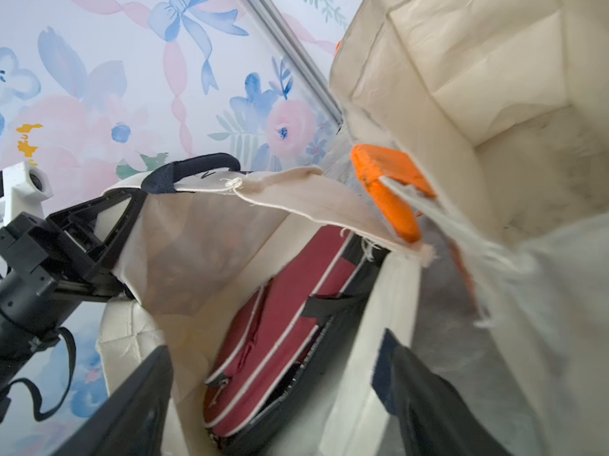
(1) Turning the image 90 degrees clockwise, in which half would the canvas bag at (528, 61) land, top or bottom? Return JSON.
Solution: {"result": "bottom"}
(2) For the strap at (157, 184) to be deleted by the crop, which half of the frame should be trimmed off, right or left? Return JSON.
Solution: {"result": "left"}
